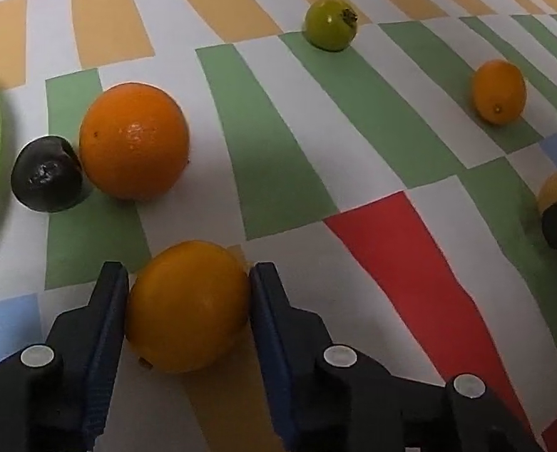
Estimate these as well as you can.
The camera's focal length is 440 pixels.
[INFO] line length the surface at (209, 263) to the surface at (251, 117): 9cm
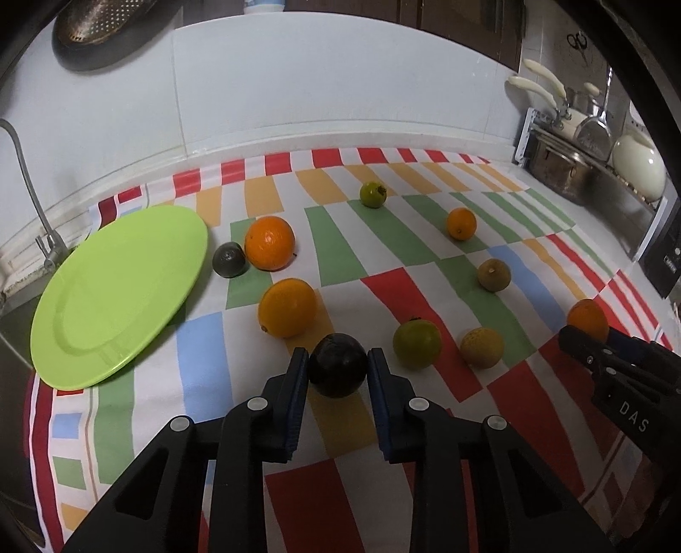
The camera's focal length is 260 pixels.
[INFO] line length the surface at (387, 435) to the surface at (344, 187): 29cm
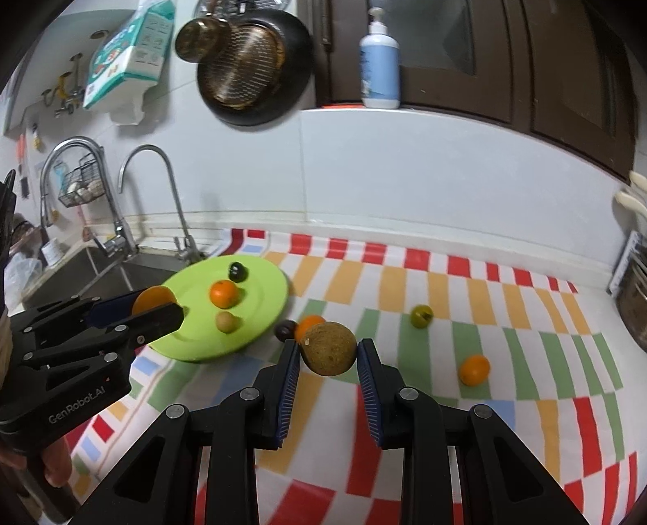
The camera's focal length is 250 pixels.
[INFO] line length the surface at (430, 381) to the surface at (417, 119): 35cm
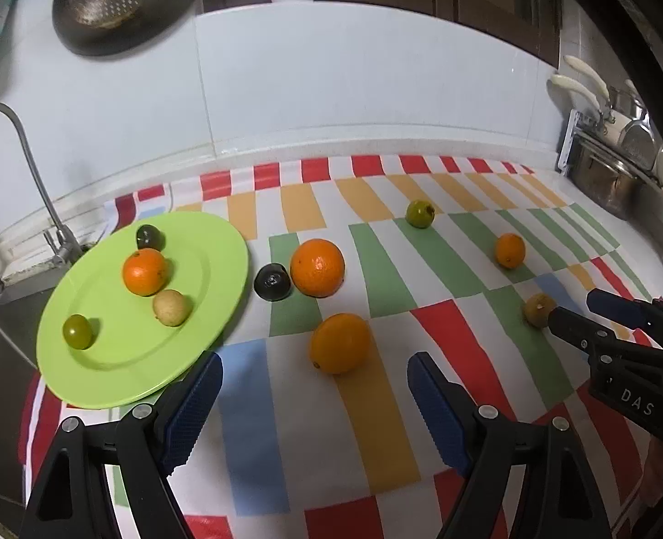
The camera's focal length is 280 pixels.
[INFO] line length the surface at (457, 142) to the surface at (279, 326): 41cm
